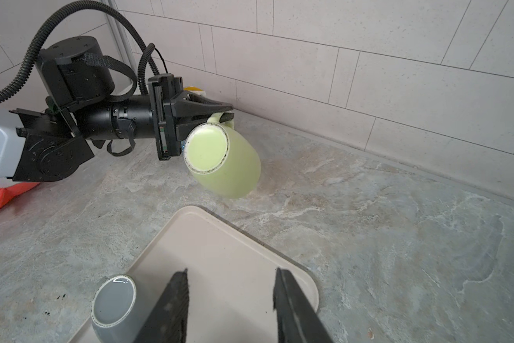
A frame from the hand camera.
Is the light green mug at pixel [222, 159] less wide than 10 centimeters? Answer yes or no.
Yes

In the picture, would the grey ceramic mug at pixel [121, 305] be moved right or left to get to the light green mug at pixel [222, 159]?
Right

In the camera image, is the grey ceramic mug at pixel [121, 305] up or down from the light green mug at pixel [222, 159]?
Down

